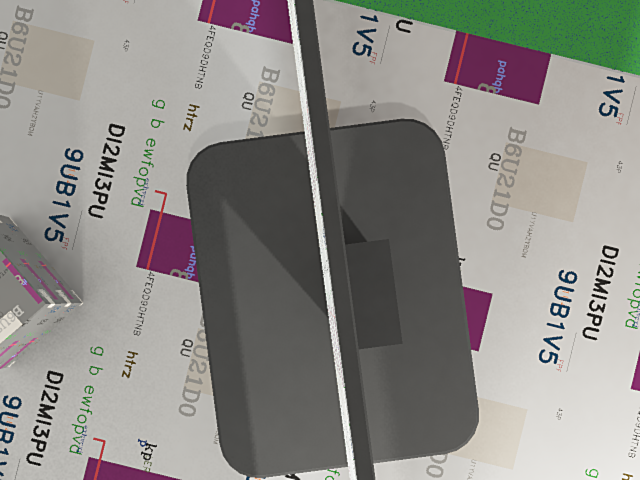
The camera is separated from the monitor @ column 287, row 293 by 4.5 feet.
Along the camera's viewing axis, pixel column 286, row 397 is 4.5 feet out.
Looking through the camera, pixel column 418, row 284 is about 4.5 feet away.
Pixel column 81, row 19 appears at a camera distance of 4.5 feet.
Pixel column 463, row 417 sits 4.5 feet from the camera.
